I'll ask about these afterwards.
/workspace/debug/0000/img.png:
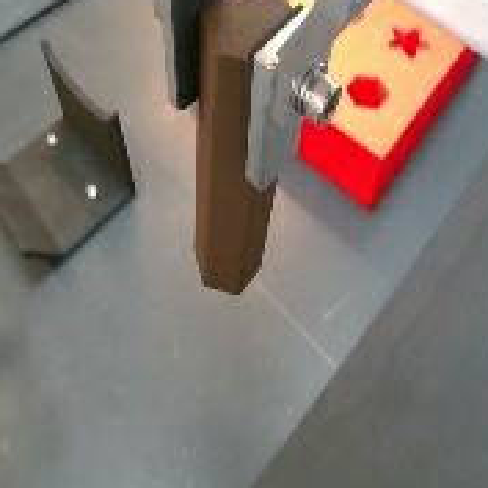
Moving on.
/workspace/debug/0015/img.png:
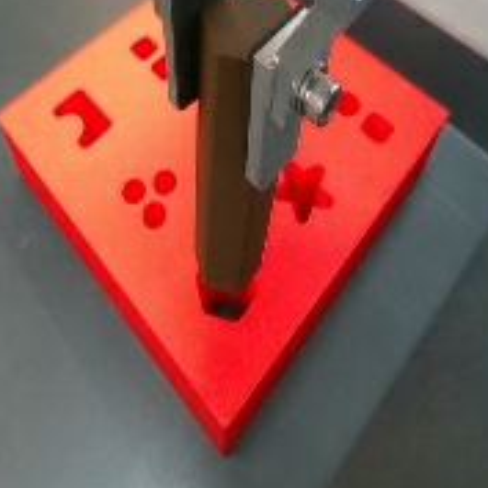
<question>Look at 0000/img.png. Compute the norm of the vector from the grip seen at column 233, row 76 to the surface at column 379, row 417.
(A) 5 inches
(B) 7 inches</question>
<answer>B</answer>
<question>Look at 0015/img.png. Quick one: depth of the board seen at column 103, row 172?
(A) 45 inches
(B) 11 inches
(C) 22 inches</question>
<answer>B</answer>
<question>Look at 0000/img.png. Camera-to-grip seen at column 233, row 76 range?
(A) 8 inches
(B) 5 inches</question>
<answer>B</answer>
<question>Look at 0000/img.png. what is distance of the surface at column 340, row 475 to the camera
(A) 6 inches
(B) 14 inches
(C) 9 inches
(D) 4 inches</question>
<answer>C</answer>
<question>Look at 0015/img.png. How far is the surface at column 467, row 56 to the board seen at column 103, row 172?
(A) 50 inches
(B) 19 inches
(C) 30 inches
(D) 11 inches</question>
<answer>D</answer>
